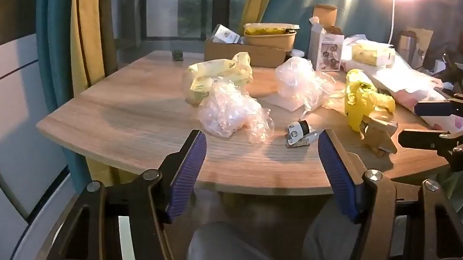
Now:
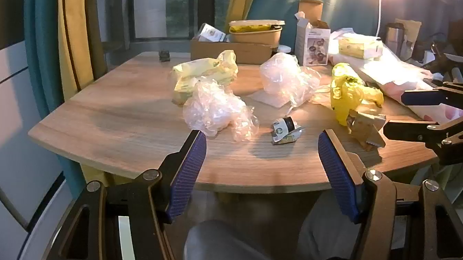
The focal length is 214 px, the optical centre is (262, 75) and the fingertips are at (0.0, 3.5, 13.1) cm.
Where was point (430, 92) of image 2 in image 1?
[441, 104]
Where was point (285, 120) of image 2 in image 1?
[300, 123]
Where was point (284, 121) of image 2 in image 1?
[299, 125]
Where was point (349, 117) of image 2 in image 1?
[362, 123]
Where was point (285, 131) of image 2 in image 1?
[300, 134]
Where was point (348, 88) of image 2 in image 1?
[362, 94]
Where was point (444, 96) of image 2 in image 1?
[454, 107]
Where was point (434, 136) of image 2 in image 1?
[446, 144]
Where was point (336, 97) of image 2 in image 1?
[351, 102]
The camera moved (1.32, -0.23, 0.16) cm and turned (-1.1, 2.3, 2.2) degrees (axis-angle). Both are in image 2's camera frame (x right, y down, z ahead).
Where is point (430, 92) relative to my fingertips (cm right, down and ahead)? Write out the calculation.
Same point in image 1: (441, 104)
Lens distortion: too large to triangulate
Depth by eye ≈ 19.0 cm
Right of the camera ≈ 19.4 cm
Down from the camera ≈ 2.0 cm
Offset = (right, down, depth) − fingertips = (19.4, 2.0, 19.0) − (0.0, 3.5, 13.1) = (19.4, -1.5, 5.9) cm
Would the fingertips close on that exact spot? no
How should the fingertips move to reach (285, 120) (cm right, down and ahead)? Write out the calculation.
Same point in image 1: (300, 123)
Lens distortion: small
Corrected for the turn = (300, 123) rotated by (1.1, -2.3, -2.2) degrees = (293, 117)
Disparity in x = 293 − 285 = 8 px, too small to triangulate
Depth by eye ≈ 30.3 cm
Right of the camera = (x − centre x) × depth ÷ focal length = (285 − 262) × 30.3 ÷ 214 = 3.3 cm
Down from the camera = (y − centre y) × depth ÷ focal length = (120 − 75) × 30.3 ÷ 214 = 6.4 cm
Offset = (right, down, depth) − fingertips = (3.3, 6.4, 30.3) − (0.0, 3.5, 13.1) = (3.3, 2.9, 17.2) cm
Would the fingertips close on that exact spot? no
